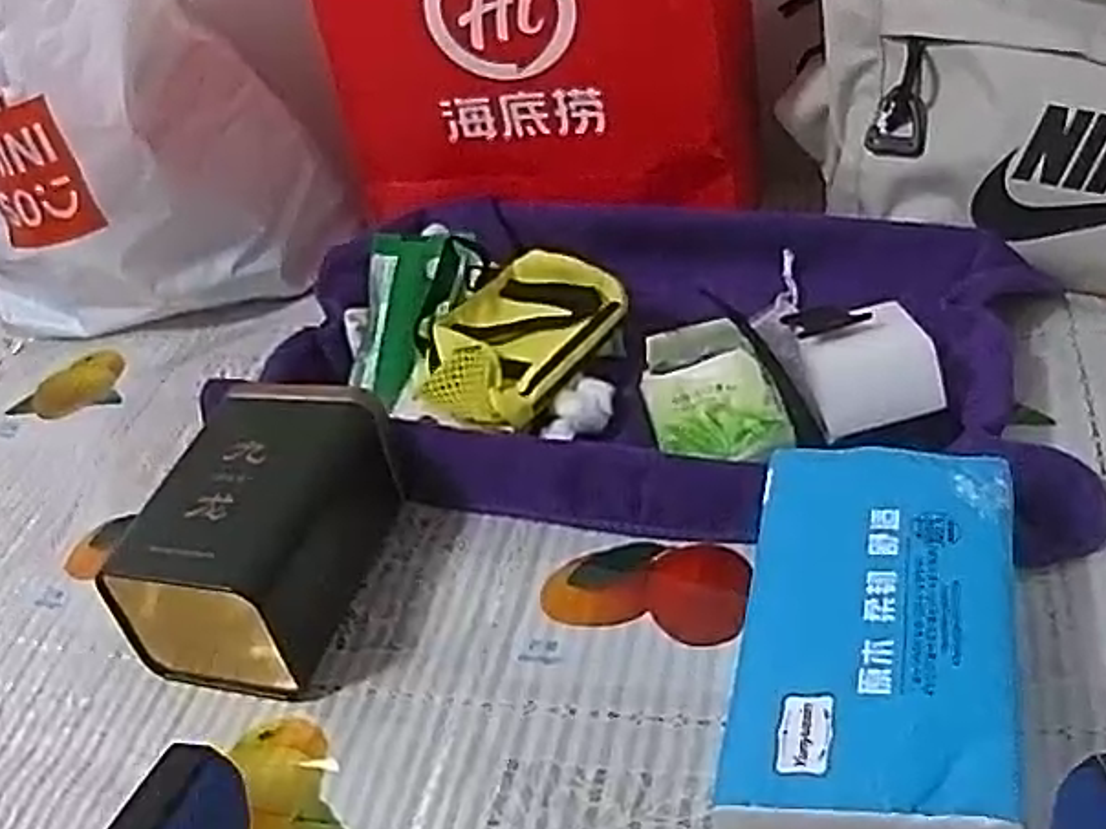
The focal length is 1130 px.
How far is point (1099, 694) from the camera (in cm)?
37.2
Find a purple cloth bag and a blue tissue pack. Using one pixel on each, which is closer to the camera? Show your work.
Purple cloth bag: at (683, 264), depth ~ 61.4 cm
Blue tissue pack: at (867, 784), depth ~ 29.6 cm
Compare the depths: 29.6 < 61.4
Closer to the camera: blue tissue pack
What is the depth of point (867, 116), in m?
0.585
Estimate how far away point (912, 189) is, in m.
0.574
